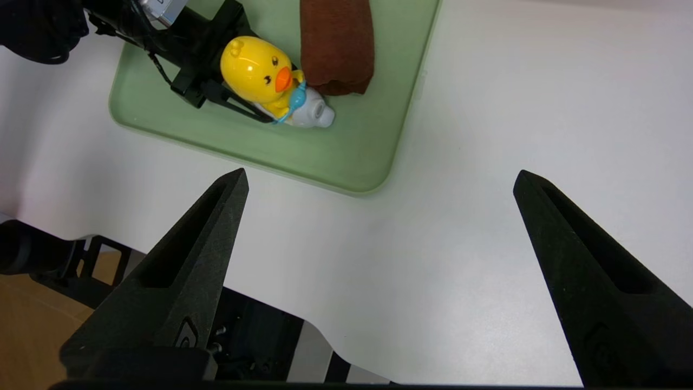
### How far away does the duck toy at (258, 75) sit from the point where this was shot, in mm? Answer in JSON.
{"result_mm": 298}

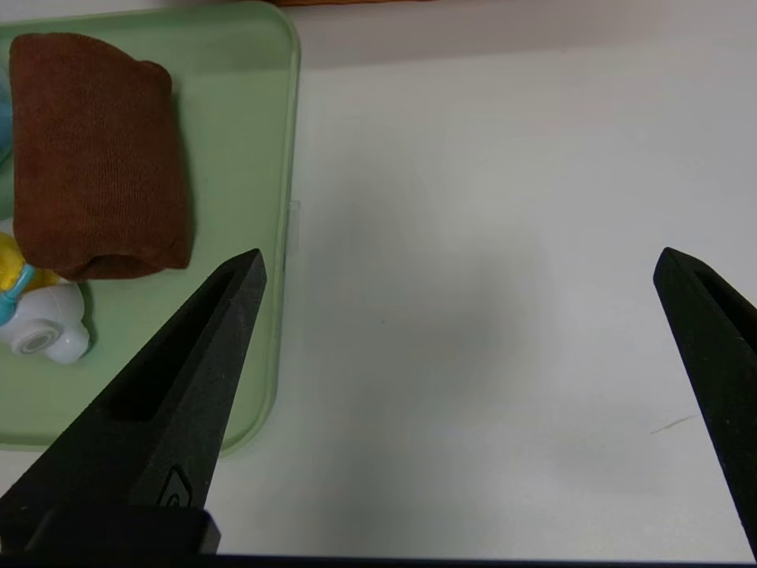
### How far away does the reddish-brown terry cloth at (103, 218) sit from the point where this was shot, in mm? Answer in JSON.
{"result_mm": 244}

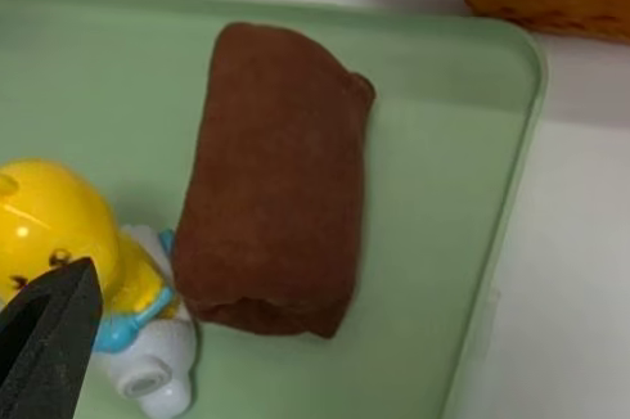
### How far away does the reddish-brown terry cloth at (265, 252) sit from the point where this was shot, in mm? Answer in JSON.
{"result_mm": 316}

